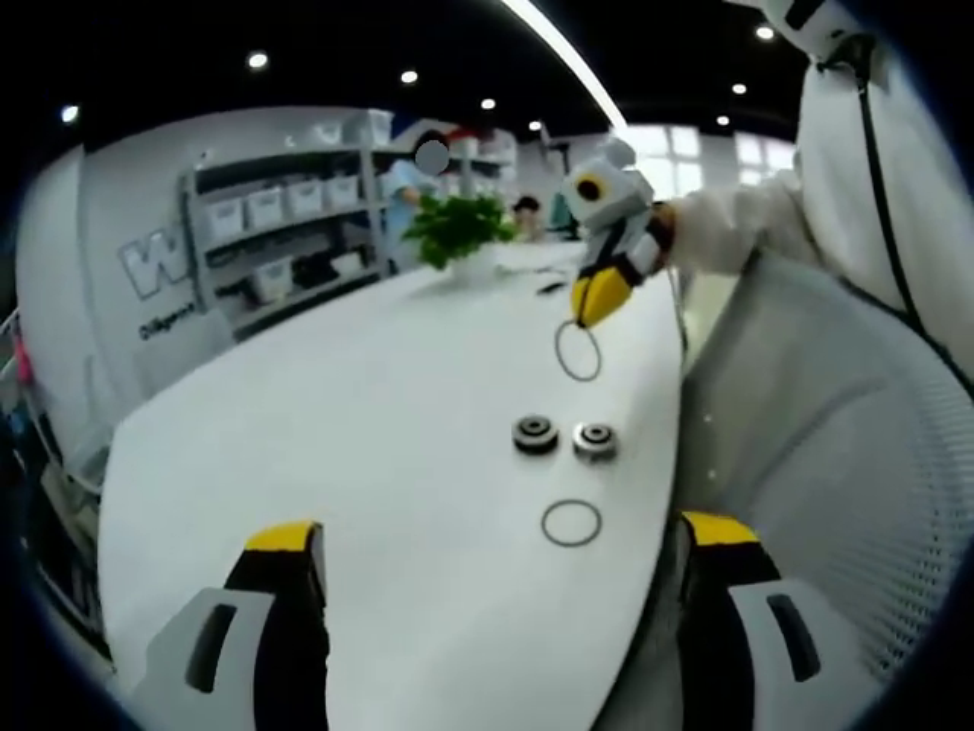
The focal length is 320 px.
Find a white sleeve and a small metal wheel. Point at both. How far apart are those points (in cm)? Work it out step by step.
White sleeve: at (722, 221), depth ≈ 25.6 cm
Small metal wheel: at (536, 434), depth ≈ 29.0 cm
Difference in the image plane ≈ 30.0 cm
Depth difference = 29.0 - 25.6 = 3.4 cm
Total distance = sqrt(difference in the image plane^2 + depth difference^2) = sqrt(30.0^2 + 3.4^2) = 30.2 cm
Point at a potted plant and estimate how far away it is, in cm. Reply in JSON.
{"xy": [451, 229], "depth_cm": 86.2}
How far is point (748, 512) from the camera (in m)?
0.145
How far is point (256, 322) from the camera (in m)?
1.997
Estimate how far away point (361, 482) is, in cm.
27.7
